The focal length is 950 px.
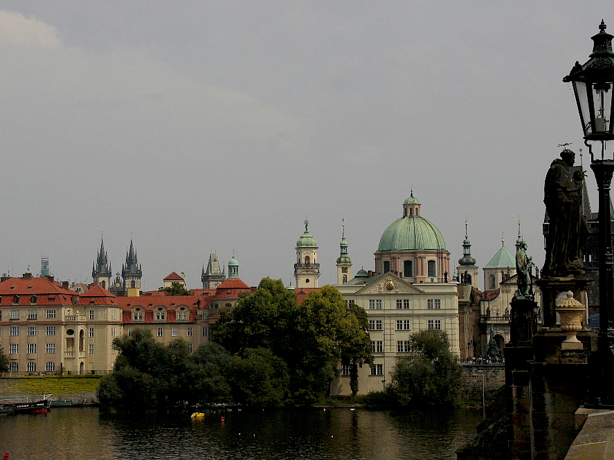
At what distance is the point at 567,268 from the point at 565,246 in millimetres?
355

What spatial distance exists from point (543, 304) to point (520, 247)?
35.8 feet

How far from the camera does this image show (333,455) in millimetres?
57524

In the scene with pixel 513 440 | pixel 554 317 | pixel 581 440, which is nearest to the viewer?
pixel 581 440

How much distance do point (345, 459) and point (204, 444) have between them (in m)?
11.3

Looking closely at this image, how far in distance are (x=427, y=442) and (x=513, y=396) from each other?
143 ft

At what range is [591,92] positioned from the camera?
10672mm

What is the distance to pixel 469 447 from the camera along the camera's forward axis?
27050 mm

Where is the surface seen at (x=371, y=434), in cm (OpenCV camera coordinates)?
(457, 1449, 6734)

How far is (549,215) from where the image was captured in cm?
1506

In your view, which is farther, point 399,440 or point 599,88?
point 399,440

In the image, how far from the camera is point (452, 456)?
56.0 metres

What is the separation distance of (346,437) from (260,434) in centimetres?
643

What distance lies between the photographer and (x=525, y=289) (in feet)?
83.0

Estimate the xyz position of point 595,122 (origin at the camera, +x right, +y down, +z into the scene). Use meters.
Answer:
(3.23, -1.21, 10.65)

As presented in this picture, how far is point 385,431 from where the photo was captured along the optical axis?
2700 inches

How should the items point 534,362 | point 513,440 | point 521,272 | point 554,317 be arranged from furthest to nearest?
point 521,272
point 513,440
point 554,317
point 534,362

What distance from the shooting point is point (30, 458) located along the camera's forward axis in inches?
2298

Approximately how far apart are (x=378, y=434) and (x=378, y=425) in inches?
240

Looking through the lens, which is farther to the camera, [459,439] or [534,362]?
[459,439]

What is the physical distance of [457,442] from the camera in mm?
61127

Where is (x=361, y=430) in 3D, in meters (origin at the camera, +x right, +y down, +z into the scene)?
(4.01, 14.73, 69.65)

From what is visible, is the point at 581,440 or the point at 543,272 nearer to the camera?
the point at 581,440
